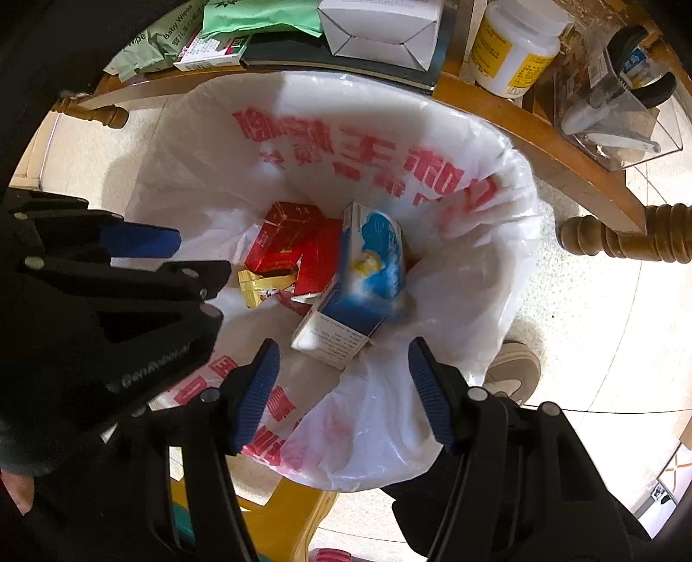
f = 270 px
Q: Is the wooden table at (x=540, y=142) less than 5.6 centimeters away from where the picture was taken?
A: No
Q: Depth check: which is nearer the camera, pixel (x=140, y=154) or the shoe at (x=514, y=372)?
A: The shoe at (x=514, y=372)
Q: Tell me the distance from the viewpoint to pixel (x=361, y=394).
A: 18.8 centimeters
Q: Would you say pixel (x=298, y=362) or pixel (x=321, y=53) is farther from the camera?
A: Pixel (x=298, y=362)
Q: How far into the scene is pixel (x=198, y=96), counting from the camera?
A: 11.6 centimeters
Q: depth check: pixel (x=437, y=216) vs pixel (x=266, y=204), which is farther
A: Pixel (x=266, y=204)
